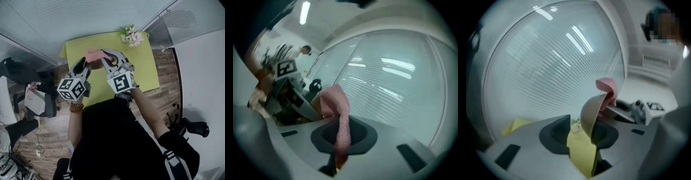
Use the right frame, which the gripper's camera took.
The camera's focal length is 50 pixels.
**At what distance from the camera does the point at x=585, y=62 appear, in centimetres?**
44.7 cm

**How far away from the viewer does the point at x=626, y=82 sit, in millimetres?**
1359 mm

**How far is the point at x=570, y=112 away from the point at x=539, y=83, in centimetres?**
40.7 cm

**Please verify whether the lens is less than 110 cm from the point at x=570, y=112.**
yes

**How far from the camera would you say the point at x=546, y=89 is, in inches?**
13.5 in

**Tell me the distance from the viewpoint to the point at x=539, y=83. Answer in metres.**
0.304 m

